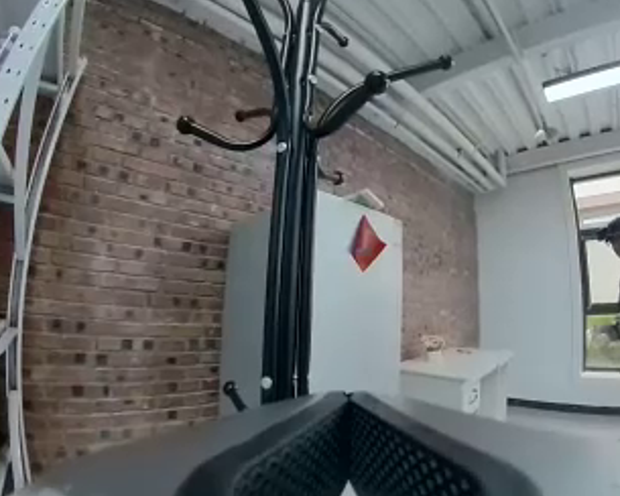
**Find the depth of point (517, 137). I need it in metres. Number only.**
2.680

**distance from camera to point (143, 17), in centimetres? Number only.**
114.0

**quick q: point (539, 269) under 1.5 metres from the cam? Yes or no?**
No.

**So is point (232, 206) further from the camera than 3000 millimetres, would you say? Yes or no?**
No.

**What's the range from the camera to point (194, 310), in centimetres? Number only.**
124.5

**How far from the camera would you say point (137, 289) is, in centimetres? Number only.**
110.7

